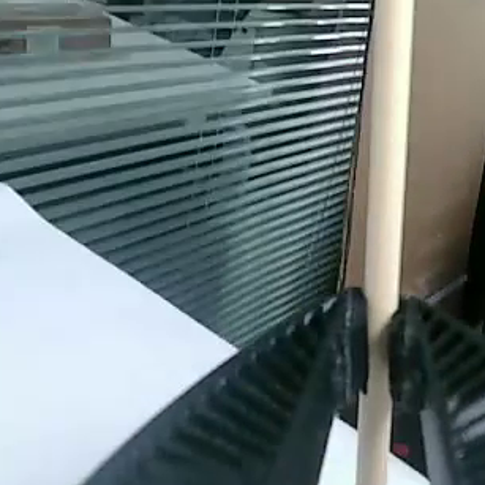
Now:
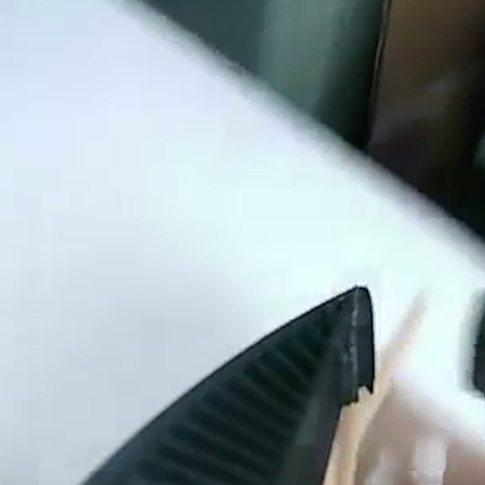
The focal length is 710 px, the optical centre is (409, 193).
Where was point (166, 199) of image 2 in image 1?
hidden
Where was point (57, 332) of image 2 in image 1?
out of view
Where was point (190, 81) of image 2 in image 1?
[156, 330]
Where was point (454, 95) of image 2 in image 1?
hidden
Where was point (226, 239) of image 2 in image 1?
out of view
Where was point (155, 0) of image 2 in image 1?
[123, 252]
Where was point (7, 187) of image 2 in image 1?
out of view
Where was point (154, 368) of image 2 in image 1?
out of view
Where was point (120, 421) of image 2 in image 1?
out of view
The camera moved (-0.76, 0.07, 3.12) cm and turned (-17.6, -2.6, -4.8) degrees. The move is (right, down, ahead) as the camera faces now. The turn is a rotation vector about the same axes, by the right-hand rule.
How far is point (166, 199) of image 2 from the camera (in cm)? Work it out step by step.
In image 1: hidden, so can't triangulate
Depth by eye ≈ 43.6 cm
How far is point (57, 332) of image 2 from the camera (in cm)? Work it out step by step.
In image 1: out of view, so can't triangulate
Depth by eye ≈ 35.8 cm
